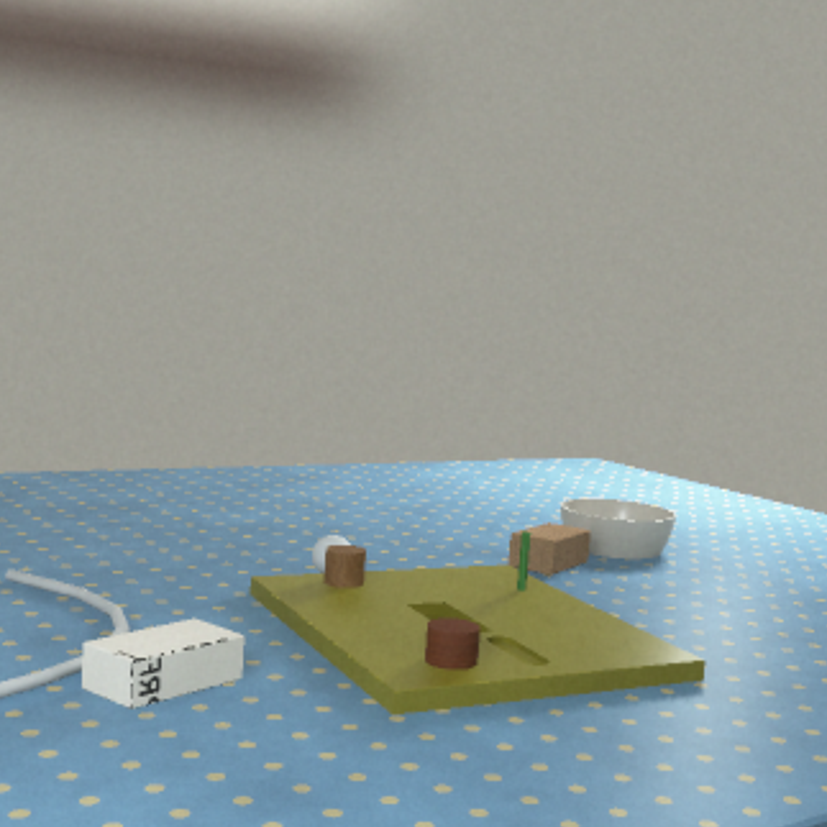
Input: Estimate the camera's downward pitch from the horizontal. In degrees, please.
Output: 6
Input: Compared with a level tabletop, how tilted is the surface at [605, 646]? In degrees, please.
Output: 0
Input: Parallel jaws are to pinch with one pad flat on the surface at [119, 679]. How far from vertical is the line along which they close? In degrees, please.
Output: 90
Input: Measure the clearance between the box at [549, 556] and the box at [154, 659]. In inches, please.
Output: 11
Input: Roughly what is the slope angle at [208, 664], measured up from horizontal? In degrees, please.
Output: 90
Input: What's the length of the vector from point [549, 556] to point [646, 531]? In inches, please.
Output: 4
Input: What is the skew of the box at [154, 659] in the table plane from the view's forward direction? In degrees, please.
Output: 40
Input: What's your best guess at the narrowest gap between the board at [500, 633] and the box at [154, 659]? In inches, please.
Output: 2
